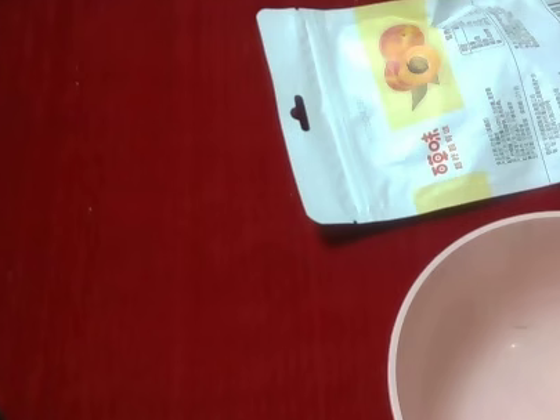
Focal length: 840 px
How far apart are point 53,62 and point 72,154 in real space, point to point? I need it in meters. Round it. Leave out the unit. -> 0.07
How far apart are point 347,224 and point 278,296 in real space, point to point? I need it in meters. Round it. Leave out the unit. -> 0.05
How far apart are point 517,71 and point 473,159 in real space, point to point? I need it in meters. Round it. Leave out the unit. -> 0.06
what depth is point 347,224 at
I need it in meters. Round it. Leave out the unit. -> 0.42
